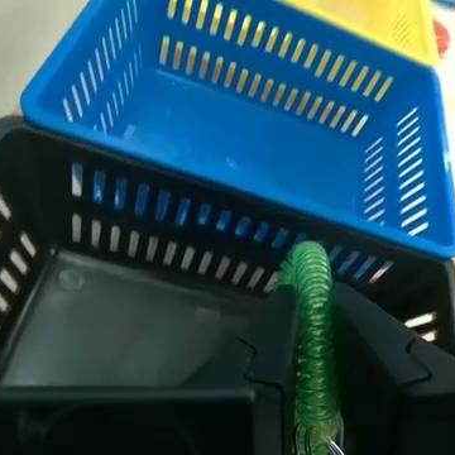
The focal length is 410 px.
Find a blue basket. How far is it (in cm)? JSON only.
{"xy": [229, 90], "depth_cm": 22.8}
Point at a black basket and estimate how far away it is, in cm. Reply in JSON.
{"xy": [49, 204], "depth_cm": 14.0}
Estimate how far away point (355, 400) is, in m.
0.077
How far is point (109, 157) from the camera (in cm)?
12.3
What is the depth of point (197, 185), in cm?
12.9
